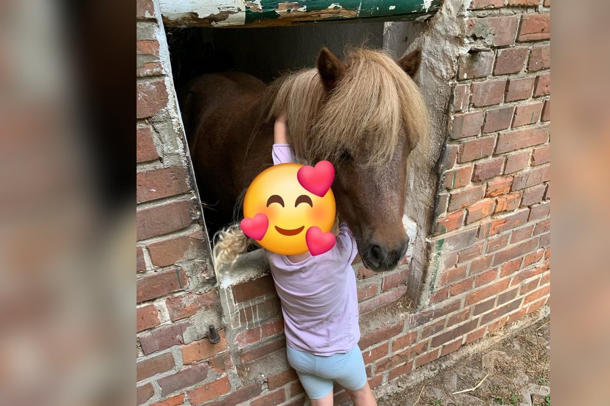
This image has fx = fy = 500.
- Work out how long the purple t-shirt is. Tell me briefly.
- 0.54 meters, roughly.
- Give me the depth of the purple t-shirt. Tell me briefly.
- The purple t-shirt sits about 1.21 meters away.
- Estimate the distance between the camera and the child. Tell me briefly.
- 1.32 meters or so.
